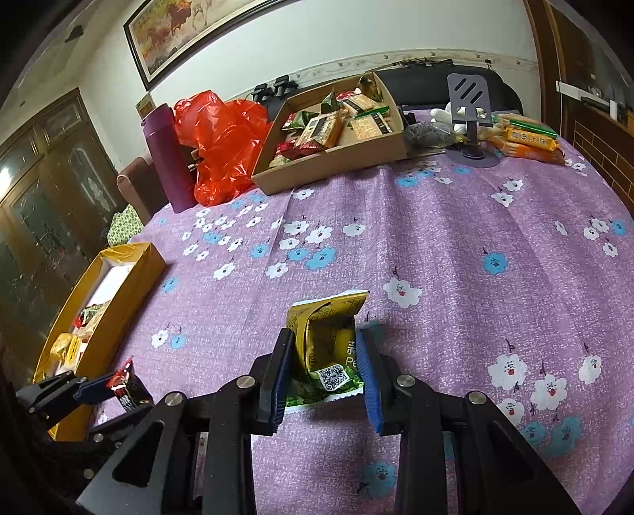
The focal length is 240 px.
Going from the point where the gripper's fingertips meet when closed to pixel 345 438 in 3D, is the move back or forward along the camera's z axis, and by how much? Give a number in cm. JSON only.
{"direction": "back", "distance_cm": 1.9}

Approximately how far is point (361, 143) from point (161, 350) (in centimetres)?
30.2

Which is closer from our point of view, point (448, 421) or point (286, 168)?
point (448, 421)

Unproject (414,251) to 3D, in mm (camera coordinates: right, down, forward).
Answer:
(72, -17, 181)

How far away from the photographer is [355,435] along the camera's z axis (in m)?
0.110

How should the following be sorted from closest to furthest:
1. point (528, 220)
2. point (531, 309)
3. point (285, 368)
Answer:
point (285, 368) < point (531, 309) < point (528, 220)

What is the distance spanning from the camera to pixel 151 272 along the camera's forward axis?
0.269 metres

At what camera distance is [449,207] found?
0.200 metres

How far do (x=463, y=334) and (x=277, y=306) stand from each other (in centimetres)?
13.6

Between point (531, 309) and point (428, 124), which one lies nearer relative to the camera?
point (531, 309)

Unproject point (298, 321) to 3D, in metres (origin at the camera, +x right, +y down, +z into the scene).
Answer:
(-0.011, 0.023, 0.116)

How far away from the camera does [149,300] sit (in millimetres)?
253

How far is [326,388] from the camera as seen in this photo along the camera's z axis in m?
0.102

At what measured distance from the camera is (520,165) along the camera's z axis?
8.52 inches

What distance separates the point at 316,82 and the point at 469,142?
1.476 metres

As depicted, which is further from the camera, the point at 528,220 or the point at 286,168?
the point at 286,168

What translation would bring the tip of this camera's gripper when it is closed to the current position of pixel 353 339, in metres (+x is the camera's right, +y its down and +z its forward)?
(0.014, -0.004, -0.014)

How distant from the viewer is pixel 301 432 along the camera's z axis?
11.9 centimetres

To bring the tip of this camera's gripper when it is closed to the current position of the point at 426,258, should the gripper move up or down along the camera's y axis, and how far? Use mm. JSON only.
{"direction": "up", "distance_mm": 47}

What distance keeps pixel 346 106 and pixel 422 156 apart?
16.4 centimetres

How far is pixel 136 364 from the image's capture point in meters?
0.186

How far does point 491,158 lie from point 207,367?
41.1 centimetres

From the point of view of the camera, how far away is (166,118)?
315mm

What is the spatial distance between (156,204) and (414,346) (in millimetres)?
1530

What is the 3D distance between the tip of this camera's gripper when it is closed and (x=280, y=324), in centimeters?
5.8

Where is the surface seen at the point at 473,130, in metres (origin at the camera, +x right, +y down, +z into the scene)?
(0.213, -0.202, 0.252)

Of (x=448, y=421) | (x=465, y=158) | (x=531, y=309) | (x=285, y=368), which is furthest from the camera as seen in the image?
(x=465, y=158)
